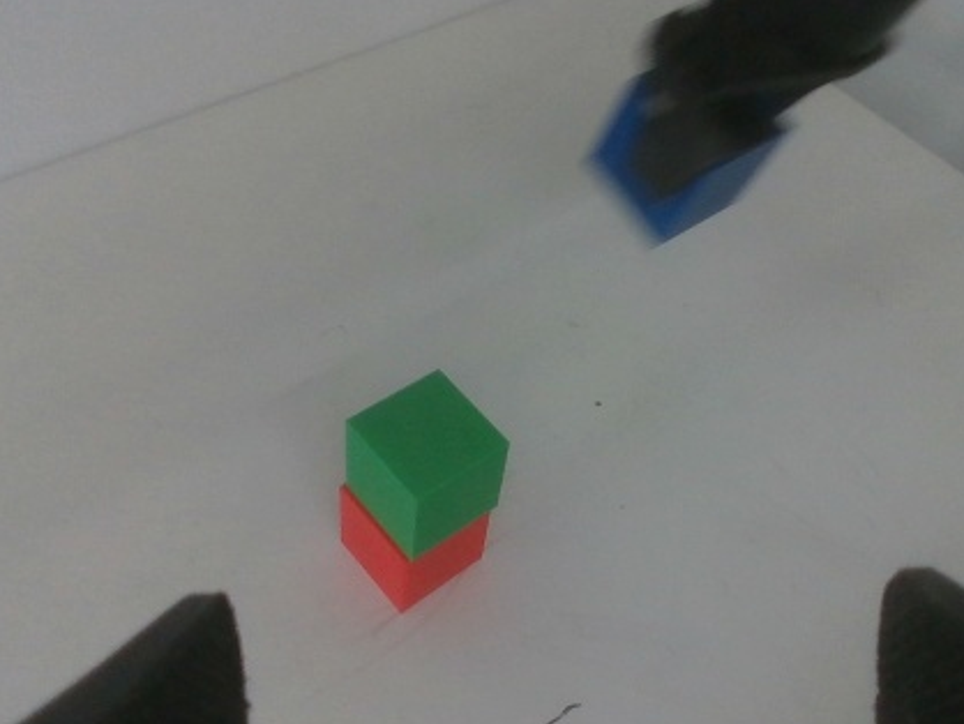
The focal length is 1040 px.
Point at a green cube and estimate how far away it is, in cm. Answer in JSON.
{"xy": [425, 446], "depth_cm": 43.9}
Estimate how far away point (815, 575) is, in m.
0.532
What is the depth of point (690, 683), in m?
0.490
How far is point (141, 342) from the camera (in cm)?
59.1
